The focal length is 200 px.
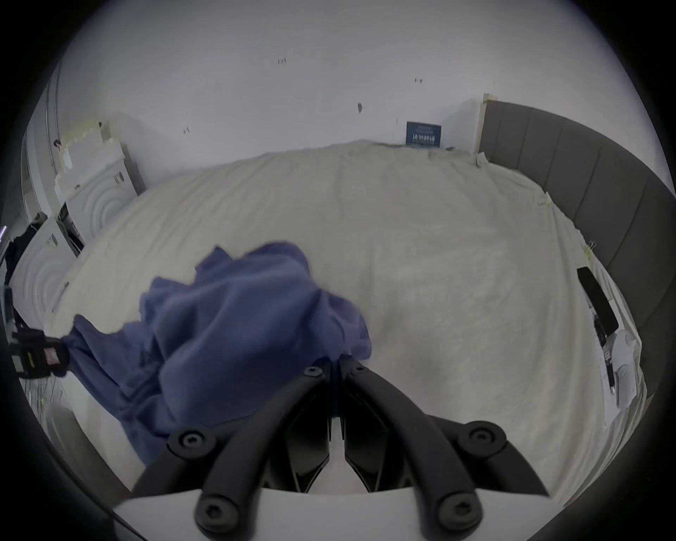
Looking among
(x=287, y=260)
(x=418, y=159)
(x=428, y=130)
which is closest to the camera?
(x=287, y=260)

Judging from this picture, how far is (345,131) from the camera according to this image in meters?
0.802

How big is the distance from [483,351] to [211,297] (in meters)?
0.285

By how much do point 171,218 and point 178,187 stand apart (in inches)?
16.84

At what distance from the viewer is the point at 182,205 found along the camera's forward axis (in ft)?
1.529

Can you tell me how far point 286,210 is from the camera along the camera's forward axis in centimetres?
35.6

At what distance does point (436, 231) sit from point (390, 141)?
786 millimetres

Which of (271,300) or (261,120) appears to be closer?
(271,300)

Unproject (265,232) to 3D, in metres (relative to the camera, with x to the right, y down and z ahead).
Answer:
(-0.121, -0.063, 0.313)

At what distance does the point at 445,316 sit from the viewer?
193mm

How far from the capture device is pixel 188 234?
1.119 ft

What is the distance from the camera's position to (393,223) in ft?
0.999

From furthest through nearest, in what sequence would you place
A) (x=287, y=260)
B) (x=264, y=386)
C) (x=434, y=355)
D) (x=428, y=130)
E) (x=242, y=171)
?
(x=428, y=130)
(x=242, y=171)
(x=287, y=260)
(x=434, y=355)
(x=264, y=386)

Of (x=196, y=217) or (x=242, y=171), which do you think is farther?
(x=242, y=171)

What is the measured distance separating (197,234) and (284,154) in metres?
0.579

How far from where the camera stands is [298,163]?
23.32 inches

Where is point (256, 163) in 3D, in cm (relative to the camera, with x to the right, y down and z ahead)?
(-32.2, -42.2, 67.4)

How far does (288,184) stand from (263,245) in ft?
0.807

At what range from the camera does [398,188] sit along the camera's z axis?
15.38 inches

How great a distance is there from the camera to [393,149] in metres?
0.667

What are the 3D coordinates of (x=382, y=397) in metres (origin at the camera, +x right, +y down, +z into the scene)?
(0.016, 0.048, 0.064)

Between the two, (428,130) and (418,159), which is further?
(428,130)

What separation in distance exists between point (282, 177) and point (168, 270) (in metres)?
0.371
